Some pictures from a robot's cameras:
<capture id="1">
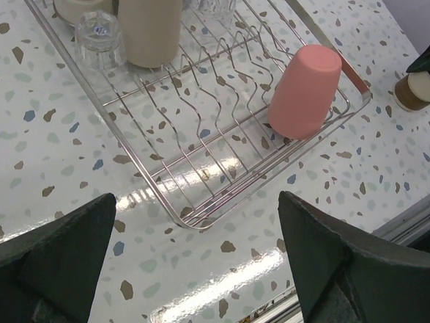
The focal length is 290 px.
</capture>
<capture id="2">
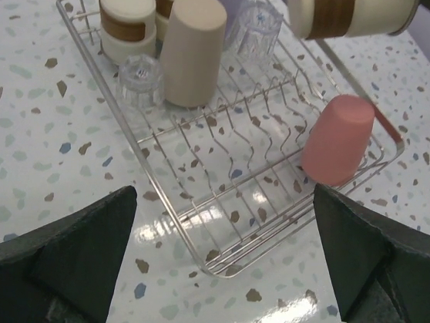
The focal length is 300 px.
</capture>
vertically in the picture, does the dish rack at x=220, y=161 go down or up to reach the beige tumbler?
Up.
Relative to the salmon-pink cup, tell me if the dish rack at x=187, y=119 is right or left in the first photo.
Left.
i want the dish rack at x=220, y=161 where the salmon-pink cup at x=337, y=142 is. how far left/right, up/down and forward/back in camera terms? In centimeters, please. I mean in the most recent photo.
14.3 cm right, 2.8 cm up and 7.5 cm back.
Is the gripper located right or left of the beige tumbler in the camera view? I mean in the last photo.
Right.
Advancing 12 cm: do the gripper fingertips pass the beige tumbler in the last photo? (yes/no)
No.
